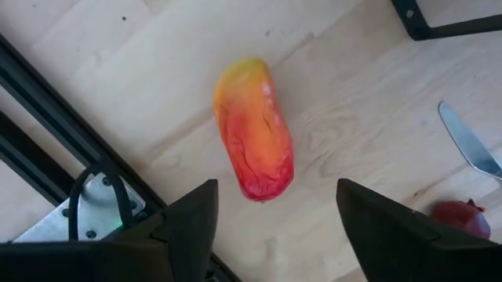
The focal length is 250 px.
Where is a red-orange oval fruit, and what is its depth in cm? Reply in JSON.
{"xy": [252, 124], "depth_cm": 18.9}
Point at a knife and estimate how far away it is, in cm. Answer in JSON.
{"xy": [481, 160], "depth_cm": 25.0}
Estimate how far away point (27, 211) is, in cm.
26.4
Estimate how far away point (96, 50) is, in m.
0.22
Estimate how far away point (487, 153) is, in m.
0.25
